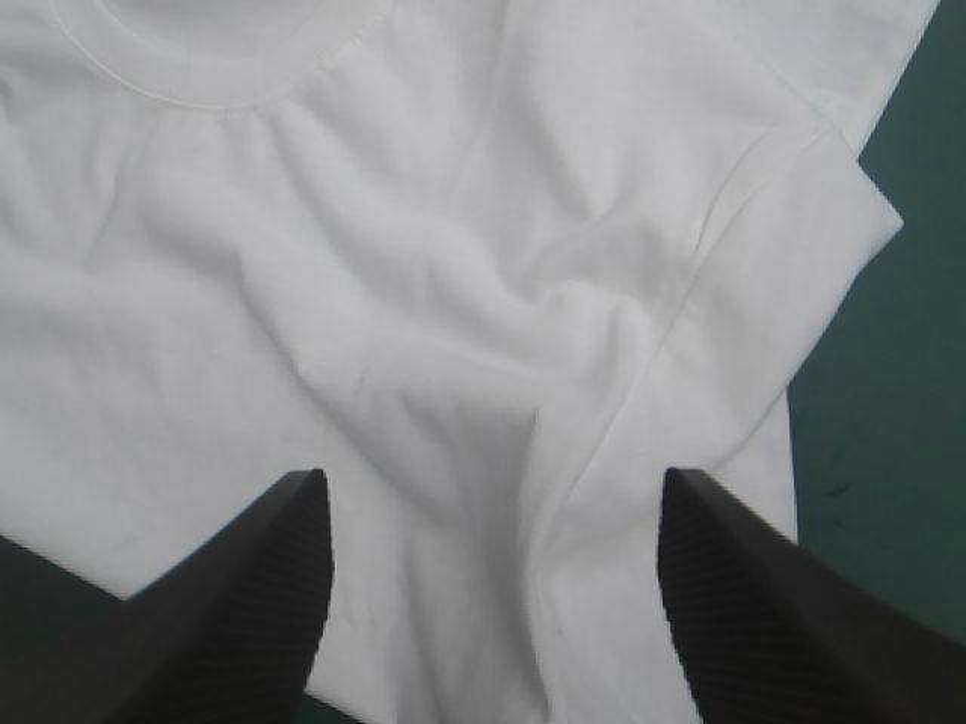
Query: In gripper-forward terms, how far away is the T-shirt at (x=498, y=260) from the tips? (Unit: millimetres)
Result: 156
